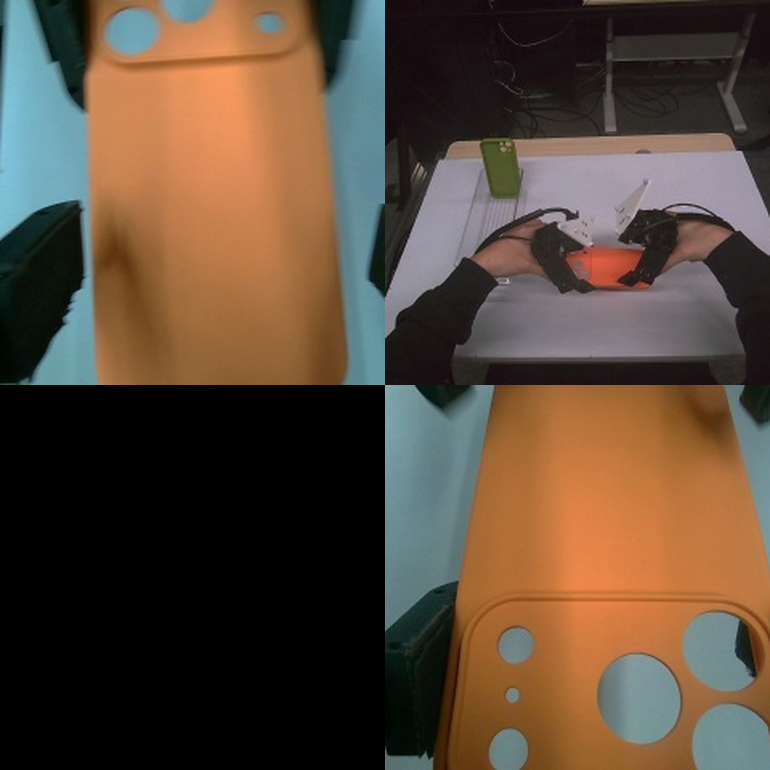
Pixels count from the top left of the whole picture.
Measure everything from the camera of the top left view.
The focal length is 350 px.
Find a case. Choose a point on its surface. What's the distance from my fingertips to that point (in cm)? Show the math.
Where the fingertips would meet: pixel (219, 212), depth ≈ 11.2 cm
Case: pixel (209, 199), depth ≈ 9.9 cm
Ahead = object depth - fingertip depth = 9.9 - 11.2 = -1.3 cm
Right of the fingertips ≈ -0.4 cm
Down from the fingertips ≈ -0.4 cm
Straight-line distance = √(ahead² + right² + down²) = √((-1.3)² + (-0.4)² + (-0.4)²) = 1.4 cm
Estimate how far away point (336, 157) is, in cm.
20.1
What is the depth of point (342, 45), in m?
0.11
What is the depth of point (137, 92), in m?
0.11
